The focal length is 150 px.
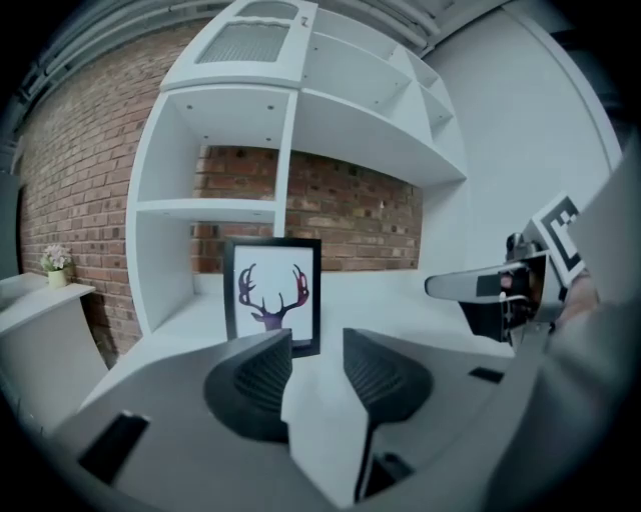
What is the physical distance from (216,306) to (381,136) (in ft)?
2.148

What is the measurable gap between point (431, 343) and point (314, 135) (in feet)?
1.984

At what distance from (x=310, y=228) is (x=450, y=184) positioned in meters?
0.664

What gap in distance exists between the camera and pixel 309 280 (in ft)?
0.808

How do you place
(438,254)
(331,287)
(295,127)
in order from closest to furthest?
(295,127) → (331,287) → (438,254)

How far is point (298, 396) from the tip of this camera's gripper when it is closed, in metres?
0.146

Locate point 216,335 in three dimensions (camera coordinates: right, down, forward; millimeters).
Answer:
(-197, 155, 242)

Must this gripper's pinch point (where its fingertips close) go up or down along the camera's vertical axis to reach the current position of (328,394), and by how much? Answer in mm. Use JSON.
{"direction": "down", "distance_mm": 136}

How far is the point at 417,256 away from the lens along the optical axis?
0.818m

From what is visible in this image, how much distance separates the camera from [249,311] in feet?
0.706

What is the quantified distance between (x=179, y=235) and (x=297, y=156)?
48.9 cm

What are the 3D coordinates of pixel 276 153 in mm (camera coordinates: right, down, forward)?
(-158, -391, 499)

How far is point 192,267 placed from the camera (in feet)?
1.489

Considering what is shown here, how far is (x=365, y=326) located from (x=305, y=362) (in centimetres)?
17.8

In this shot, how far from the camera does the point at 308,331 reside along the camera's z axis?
0.242 m

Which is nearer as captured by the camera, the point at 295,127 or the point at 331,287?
the point at 295,127

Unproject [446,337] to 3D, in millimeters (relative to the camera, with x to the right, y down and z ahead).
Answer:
(298, 191, 266)

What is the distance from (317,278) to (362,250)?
1.558ft

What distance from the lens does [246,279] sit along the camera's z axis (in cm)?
21.6

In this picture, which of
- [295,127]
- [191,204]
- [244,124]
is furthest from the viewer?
[295,127]

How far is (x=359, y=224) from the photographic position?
65.3cm

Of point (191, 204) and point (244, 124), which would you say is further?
point (244, 124)

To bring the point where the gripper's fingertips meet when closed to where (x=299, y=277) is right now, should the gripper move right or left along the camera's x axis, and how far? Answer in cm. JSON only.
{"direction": "left", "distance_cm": 3.8}

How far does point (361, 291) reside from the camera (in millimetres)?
584

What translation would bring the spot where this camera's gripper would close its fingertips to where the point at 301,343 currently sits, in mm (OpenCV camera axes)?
(-36, 97, 127)

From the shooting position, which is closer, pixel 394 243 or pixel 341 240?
pixel 341 240

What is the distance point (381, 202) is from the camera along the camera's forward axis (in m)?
0.680
